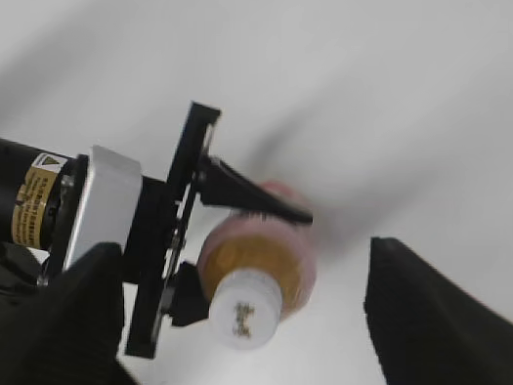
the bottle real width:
66 millimeters
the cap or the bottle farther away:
The bottle
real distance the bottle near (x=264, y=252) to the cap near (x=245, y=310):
50 millimeters
